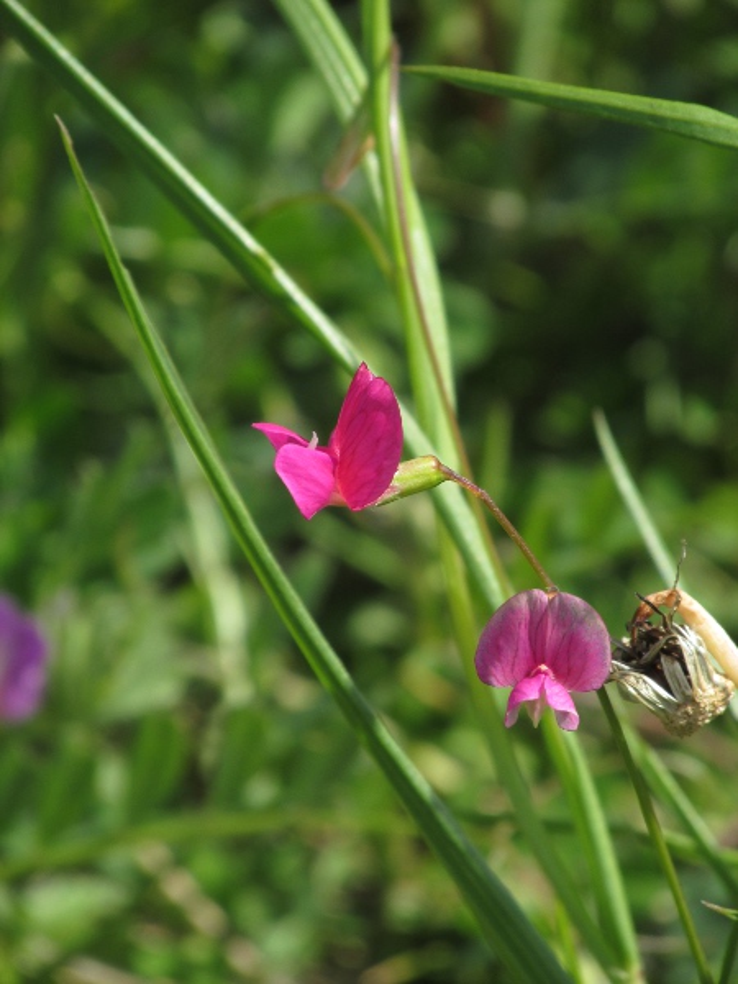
Operator: Which is closer: the curved grass blade at x=633, y=499, the flower stem at x=502, y=523?
Robot: flower stem
Operator: Taking depth into account, what's the distance between the curved grass blade at x=633, y=499 and the flower stem at x=502, y=523 in cm? No need to be exact. Digits only.
Robot: 5
Operator: does point x=292, y=783 sit closer to the lens than the magenta flower at x=345, y=450 does
Yes or no?
Robot: no
Operator: Does the camera see point x=291, y=300 from a shorter distance than point x=36, y=788? Yes or no?
Robot: yes
Operator: Can you tell how far point x=310, y=738 is from the camera in cm? No need to be exact. Digits only.
Robot: 31
Operator: If I drew a straight line from point x=292, y=783 to the magenta flower at x=345, y=450, how long would it be in cm? No need to be exact. Digits only.
Robot: 13
